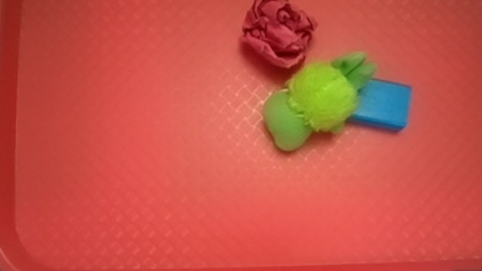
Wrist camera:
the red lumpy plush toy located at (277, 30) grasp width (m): 0.047
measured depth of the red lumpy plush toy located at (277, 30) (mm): 260
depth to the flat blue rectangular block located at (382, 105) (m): 0.281
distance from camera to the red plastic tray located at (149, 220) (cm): 28.8
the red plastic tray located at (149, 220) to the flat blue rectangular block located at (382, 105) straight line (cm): 18.0
